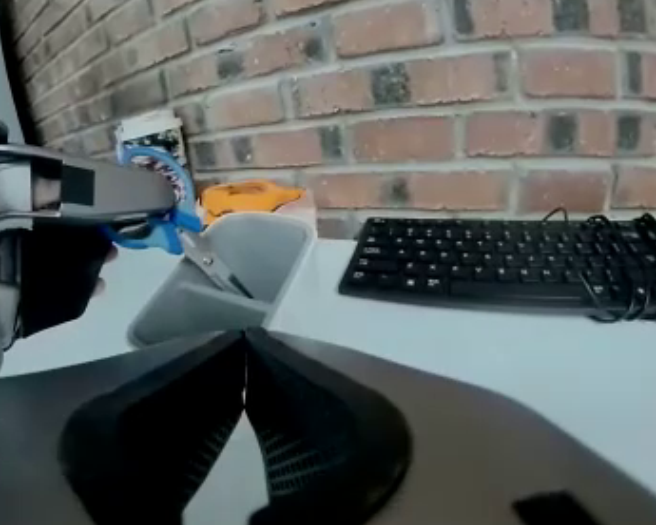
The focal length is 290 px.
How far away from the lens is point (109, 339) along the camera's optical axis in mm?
224

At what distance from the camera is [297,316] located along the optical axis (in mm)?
189

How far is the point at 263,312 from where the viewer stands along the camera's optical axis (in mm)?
172

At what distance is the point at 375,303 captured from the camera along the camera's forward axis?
0.844 ft

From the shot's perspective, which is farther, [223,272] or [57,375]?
[223,272]

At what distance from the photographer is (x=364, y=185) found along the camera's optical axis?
334 mm

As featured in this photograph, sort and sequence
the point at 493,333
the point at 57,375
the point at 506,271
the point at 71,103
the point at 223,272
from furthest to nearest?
the point at 71,103, the point at 506,271, the point at 493,333, the point at 223,272, the point at 57,375

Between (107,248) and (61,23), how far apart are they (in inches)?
22.76

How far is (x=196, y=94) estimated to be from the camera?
0.311 metres

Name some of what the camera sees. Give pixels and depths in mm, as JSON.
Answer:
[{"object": "container", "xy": [263, 242], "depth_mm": 224}, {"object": "scissors", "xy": [156, 225], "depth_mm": 155}]

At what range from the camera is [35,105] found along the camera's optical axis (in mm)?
398

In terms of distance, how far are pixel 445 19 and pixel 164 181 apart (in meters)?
0.289

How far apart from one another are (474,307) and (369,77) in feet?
0.768

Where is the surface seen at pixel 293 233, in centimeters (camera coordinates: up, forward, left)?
(2.1, 20.8, 2.4)

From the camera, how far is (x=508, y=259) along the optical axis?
0.835 ft

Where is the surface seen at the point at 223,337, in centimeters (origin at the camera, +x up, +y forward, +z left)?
(-2.9, 10.4, 3.7)

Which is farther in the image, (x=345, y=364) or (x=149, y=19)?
(x=149, y=19)

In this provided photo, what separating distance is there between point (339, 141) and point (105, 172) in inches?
10.04
